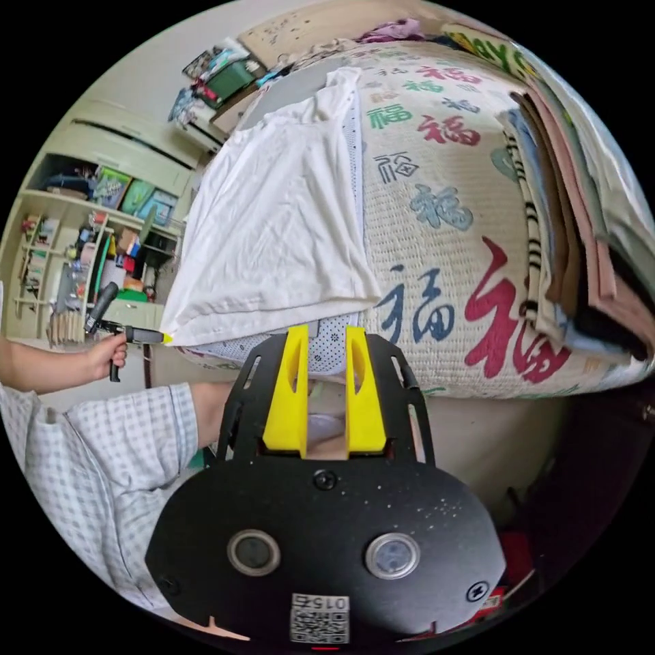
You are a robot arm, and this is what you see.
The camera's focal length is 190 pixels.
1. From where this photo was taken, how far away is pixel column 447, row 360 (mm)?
I'd say 243 mm.
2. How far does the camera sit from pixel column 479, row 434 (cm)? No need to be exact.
63 cm, roughly.
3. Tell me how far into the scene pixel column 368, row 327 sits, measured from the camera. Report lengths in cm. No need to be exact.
Its depth is about 28 cm.
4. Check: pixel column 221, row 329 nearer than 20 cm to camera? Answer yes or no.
no
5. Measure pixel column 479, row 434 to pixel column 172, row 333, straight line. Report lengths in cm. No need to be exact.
123 cm
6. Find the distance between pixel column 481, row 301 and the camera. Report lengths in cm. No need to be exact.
Around 21 cm.
